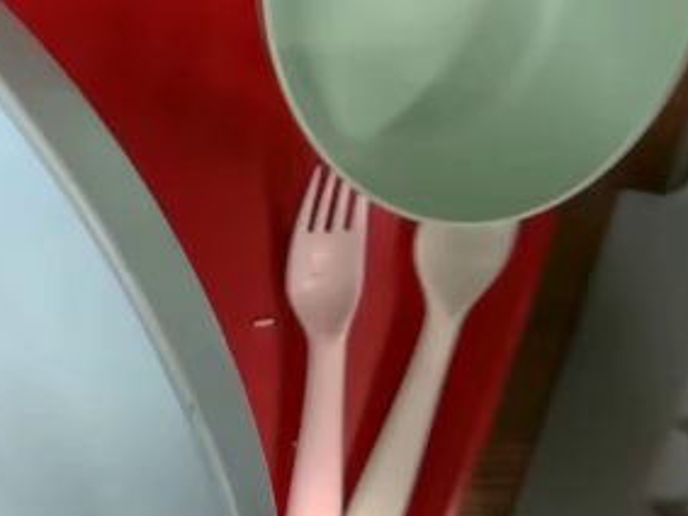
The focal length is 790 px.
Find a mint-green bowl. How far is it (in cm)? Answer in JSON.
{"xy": [485, 6], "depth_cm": 23.9}
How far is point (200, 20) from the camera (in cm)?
21.8
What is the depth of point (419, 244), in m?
0.257
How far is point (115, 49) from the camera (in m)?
0.214
